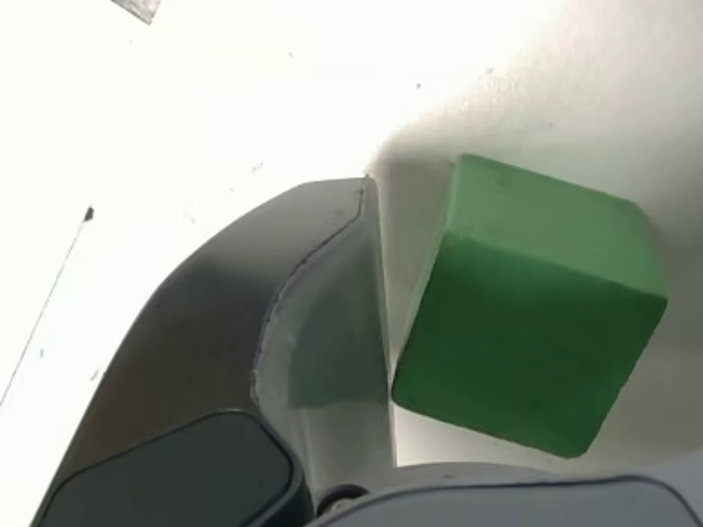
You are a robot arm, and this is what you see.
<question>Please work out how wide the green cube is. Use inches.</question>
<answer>Side to side, the width of the green cube is about 1.5 inches.</answer>
